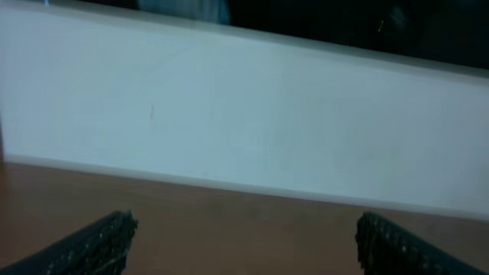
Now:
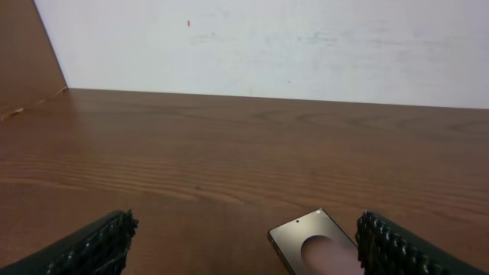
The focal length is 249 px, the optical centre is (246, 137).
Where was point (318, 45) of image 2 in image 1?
[268, 141]
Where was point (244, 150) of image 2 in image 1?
[194, 245]
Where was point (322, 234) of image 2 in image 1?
out of view
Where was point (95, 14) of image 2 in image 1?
[57, 93]
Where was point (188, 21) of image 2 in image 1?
[152, 109]
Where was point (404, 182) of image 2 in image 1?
out of view
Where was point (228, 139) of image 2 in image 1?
[178, 230]
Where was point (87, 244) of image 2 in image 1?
on the gripper
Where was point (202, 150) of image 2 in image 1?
[149, 244]
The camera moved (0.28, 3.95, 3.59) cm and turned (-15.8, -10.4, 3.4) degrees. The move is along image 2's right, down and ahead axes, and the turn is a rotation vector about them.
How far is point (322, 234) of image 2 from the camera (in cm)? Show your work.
Same point in image 1: out of view, so can't triangulate
Depth ≈ 26.8 cm
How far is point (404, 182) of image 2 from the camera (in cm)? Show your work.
Same point in image 1: out of view, so can't triangulate
Depth ≈ 35.7 cm
